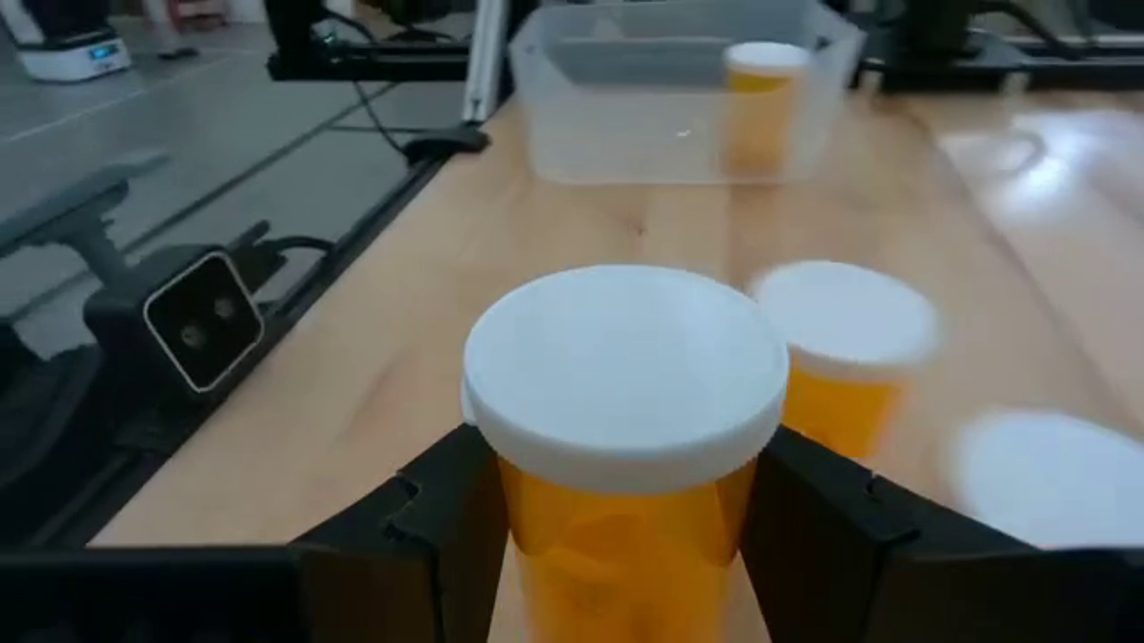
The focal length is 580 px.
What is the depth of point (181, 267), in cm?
21.6
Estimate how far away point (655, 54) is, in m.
0.443
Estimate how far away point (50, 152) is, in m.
2.783
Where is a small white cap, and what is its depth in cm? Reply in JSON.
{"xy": [760, 59], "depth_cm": 32.1}
